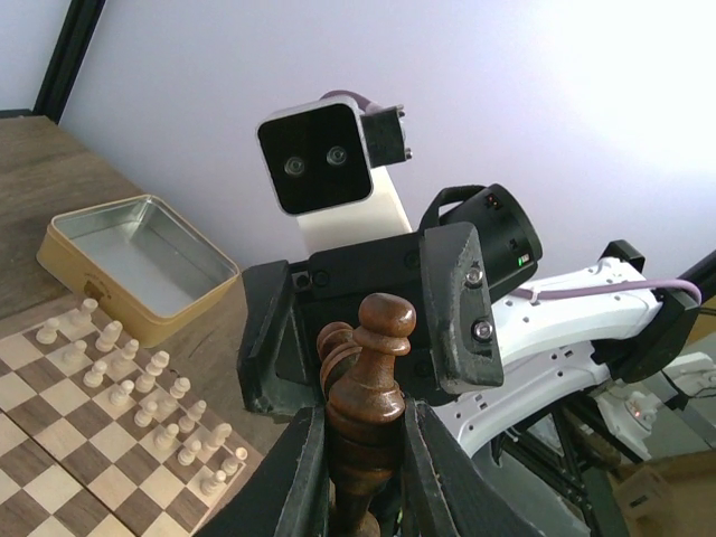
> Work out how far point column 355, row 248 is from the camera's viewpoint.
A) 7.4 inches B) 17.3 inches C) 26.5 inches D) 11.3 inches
A)
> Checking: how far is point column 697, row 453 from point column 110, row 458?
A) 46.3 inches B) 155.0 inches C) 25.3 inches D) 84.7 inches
B)
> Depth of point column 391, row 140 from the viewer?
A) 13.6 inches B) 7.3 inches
B)
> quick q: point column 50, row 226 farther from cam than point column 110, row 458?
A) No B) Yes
B)
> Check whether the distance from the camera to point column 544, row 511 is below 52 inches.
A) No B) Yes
B)
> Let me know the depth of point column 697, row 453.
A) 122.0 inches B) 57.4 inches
A)
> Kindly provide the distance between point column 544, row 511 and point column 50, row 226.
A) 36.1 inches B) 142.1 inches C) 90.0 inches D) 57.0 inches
A)
